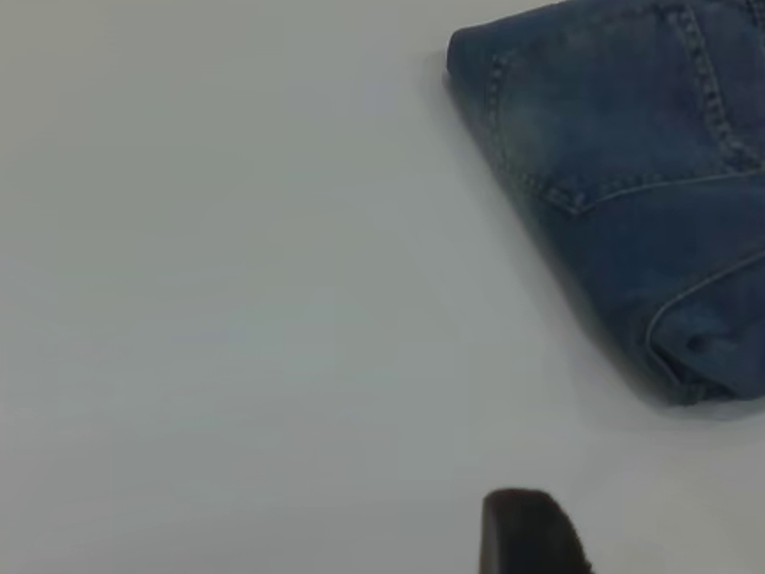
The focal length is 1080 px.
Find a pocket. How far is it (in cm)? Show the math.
Position in the image: (608, 110)
Edges: (495, 139), (718, 84)
Span in the image = sqrt((718 - 495)^2 + (139 - 84)^2) = 230 px
Real span ≈ 12.5 cm
Distance from the camera = focal length * real span / span in the image = 1080 * 12.5 / 230 = 58.7 cm
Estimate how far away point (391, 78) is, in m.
0.65
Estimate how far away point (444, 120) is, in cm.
62.9
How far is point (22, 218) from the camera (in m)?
0.58
